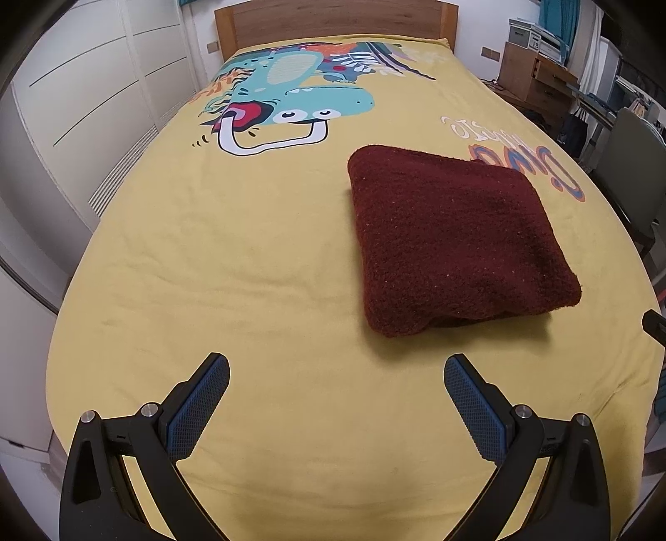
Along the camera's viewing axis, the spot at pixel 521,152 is 45 cm out.
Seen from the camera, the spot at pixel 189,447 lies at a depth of 6 cm.
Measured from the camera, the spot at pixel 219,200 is 38 cm away.
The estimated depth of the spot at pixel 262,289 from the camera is 29 cm.
